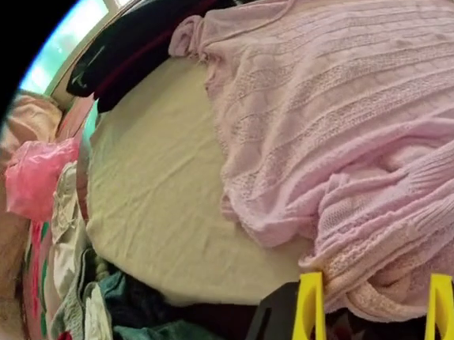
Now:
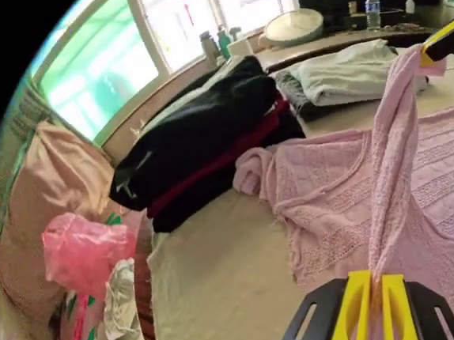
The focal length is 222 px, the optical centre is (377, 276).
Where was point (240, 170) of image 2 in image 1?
[175, 36]
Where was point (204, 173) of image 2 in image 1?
[146, 49]
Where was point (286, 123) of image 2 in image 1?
[223, 1]
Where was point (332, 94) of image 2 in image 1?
out of view
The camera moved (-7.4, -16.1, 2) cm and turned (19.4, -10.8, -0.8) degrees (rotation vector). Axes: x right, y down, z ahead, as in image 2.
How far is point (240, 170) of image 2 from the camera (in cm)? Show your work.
Same point in image 1: (175, 36)
Lens distortion: too large to triangulate
Depth by eye ≈ 27.2 cm
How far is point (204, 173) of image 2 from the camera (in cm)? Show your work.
Same point in image 1: (146, 49)
Lens distortion: too large to triangulate
Depth by eye ≈ 27.2 cm
